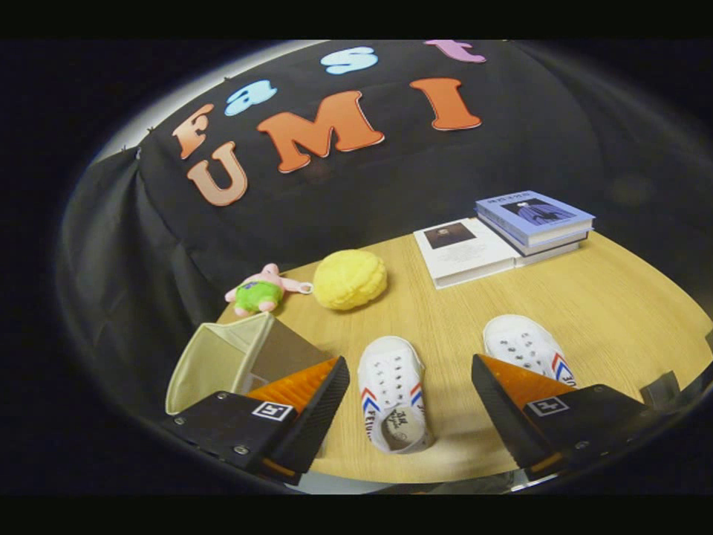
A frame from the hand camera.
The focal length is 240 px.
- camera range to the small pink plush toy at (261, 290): 0.578 m
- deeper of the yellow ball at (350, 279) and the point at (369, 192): the point at (369, 192)
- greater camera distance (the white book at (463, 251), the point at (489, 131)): the point at (489, 131)
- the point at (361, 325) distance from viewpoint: 0.436 m
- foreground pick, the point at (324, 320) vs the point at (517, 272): the point at (517, 272)
